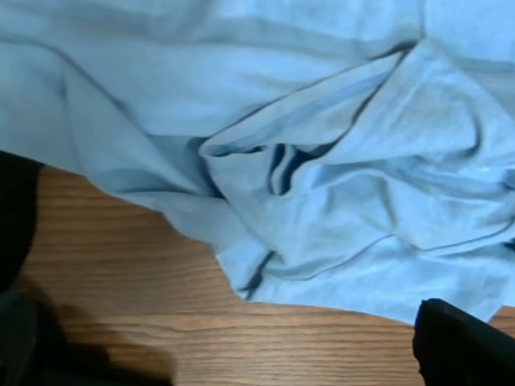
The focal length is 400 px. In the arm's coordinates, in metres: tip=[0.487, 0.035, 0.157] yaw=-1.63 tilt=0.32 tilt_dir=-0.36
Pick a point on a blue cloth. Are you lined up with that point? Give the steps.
Blue cloth: pixel (333, 99)
Going straight down, the gripper lands at: (200, 185)
Error right in the picture ~ 0.080 m
Error up in the picture ~ 0.054 m
Picture right, in the arm's axes = (cos(yaw), sin(yaw)) = (cos(-1.63), sin(-1.63)) = (-0.059, -0.998)
Picture up, in the arm's axes = (-sin(yaw), cos(yaw)) = (0.998, -0.059)
Move = error right * picture right + error up * picture up = 0.080 * (-0.059, -0.998) + 0.054 * (0.998, -0.059) = (0.049, -0.083) m
Goal = tip + move = (0.487, 0.035) + (0.049, -0.083) = (0.536, -0.048) m
Length of the move = sqrt(0.049**2 + (-0.083)**2) = 0.096 m
Lined up (within 0.02 m)? 0.096 >= 0.02, so no
